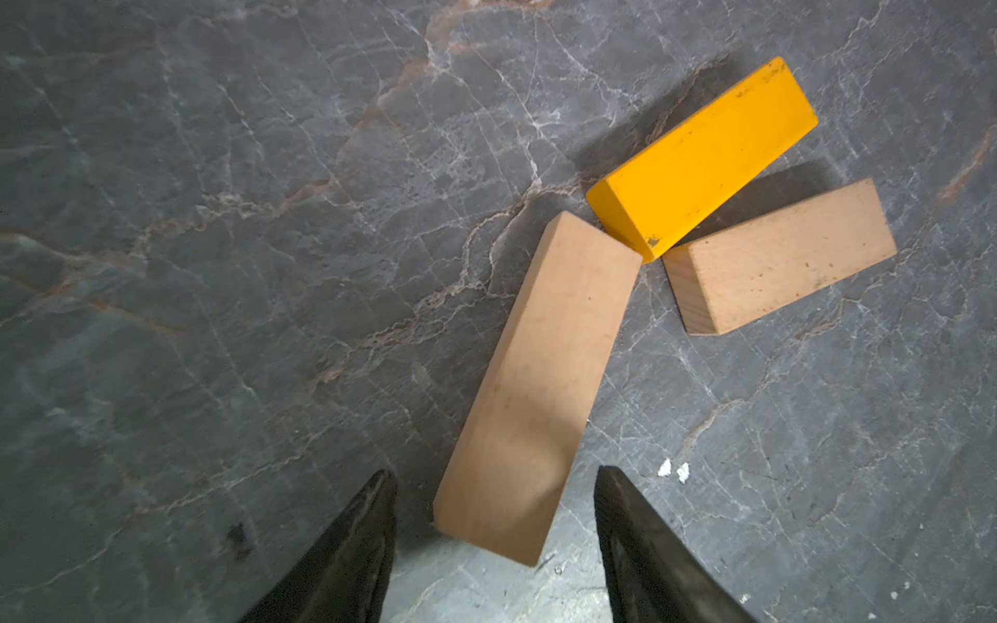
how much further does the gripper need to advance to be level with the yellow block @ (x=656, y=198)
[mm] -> 51 millimeters.
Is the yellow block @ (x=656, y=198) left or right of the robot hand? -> Right.
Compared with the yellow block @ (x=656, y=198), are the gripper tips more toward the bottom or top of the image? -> Bottom.
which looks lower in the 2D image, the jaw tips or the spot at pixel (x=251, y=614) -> The spot at pixel (x=251, y=614).
